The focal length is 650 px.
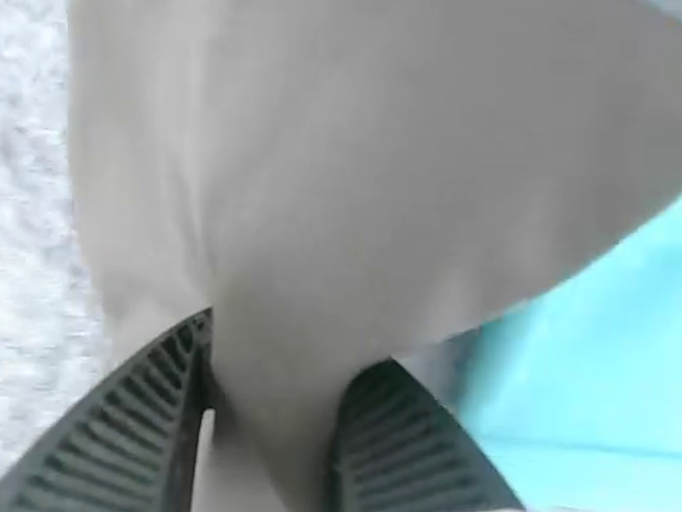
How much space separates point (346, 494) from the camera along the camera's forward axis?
3.46 inches

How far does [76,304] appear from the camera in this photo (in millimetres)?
226

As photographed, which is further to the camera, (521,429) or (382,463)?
(521,429)

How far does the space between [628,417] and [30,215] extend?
0.22 meters

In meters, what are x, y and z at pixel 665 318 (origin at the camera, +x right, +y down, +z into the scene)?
(0.110, 0.021, 0.229)

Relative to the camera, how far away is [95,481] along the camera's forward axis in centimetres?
8.5

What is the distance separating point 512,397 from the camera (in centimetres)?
22.2

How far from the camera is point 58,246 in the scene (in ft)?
0.72

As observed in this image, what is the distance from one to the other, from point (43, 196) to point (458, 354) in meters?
0.15

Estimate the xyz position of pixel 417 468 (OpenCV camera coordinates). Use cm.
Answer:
(1.1, 2.9, 9.2)

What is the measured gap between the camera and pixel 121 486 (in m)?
0.09

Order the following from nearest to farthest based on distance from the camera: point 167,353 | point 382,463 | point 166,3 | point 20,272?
1. point 382,463
2. point 167,353
3. point 166,3
4. point 20,272

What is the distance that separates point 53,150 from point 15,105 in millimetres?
18

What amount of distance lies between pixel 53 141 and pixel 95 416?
0.455 ft

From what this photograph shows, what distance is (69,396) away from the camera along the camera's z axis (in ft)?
0.78

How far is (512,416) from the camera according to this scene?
0.23 m

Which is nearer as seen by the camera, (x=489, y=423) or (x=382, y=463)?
(x=382, y=463)

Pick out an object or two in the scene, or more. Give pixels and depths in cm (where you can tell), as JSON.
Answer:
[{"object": "teal shirt", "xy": [620, 350], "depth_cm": 22.8}, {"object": "dark shirt", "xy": [384, 120]}]
